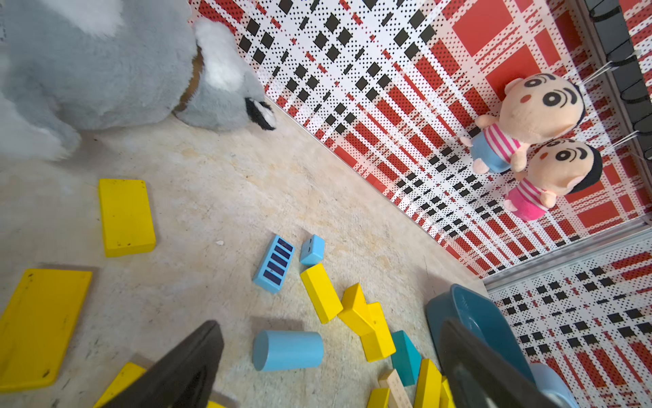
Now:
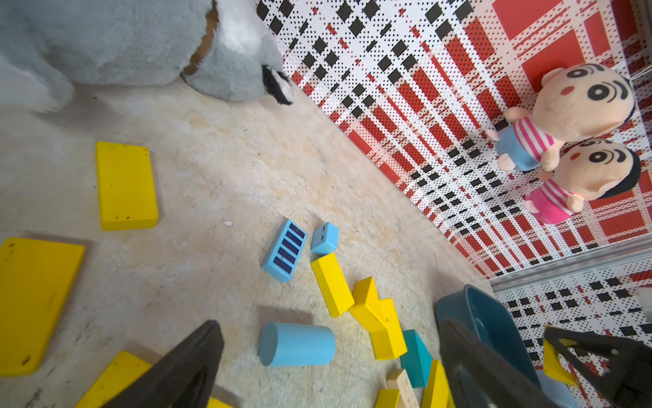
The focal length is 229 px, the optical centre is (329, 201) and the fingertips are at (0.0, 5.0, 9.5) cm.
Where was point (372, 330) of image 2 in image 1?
[362, 333]
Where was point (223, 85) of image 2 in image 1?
[211, 118]
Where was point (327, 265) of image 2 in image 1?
[315, 274]
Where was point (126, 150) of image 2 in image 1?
[126, 184]
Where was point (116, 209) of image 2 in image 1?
[118, 237]
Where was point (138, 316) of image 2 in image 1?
[141, 331]
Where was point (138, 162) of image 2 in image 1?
[136, 194]
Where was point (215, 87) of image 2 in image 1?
[204, 120]
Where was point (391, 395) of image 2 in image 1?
[382, 393]
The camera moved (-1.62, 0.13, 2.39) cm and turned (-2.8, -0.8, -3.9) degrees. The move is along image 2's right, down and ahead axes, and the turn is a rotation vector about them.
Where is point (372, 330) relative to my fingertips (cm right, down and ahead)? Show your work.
Same point in image 1: (362, 333)
Lens distortion: small
Corrected for the turn = (362, 333) rotated by (2.8, 0.8, 3.9) degrees = (356, 321)
Disparity in x = 356 − 372 = -16 px
Pixels from centre = 356 − 329 = 27 px
Depth = (focal length × move right − pixels from centre × move ahead) / disparity = (229 × (-1.62) − 27 × 2.39) / (-16) = (-370.98 − 64.53) / (-16) = -435.51 / (-16) = 27.2 cm
Right of the camera ≈ 5.1 cm
Down from the camera ≈ 14.3 cm
From the fingertips = (right, down, depth) − fingertips = (5.1, 14.3, 27.2) − (0.0, 5.0, 9.5) = (5.1, 9.3, 17.7) cm
Between the fingers? no
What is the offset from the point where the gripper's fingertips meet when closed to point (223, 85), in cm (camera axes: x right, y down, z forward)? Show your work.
Same point in image 1: (211, 118)
Lens distortion: small, but non-square pixels can throw off triangulation
Depth by eye ≈ 24.4 cm
Right of the camera ≈ -11.3 cm
Down from the camera ≈ -11.5 cm
From the fingertips = (right, down, depth) − fingertips = (-11.3, -11.5, 24.4) − (0.0, 5.0, 9.5) = (-11.3, -16.5, 14.9) cm
Between the fingers? no
